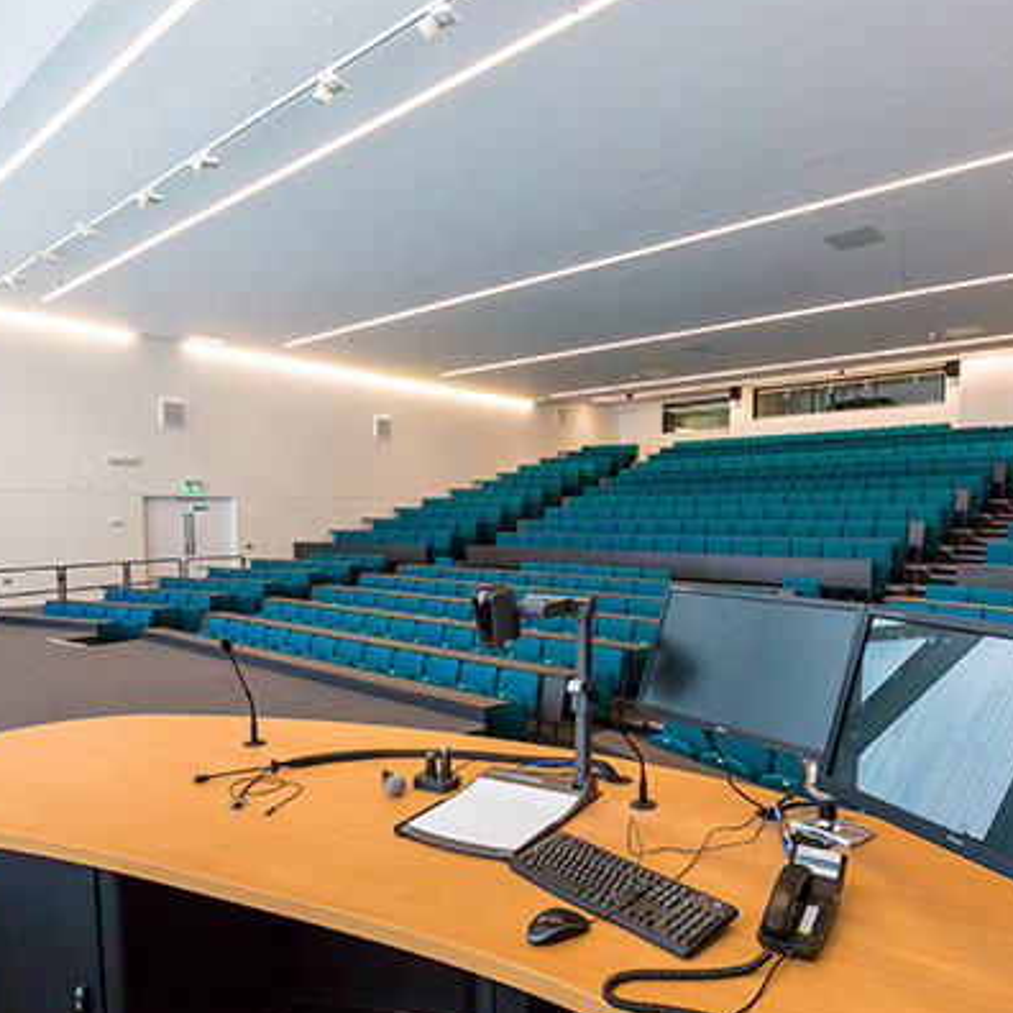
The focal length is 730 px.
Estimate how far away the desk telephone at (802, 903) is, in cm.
106.4
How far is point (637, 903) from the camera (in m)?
1.16
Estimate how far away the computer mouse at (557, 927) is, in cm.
107.1
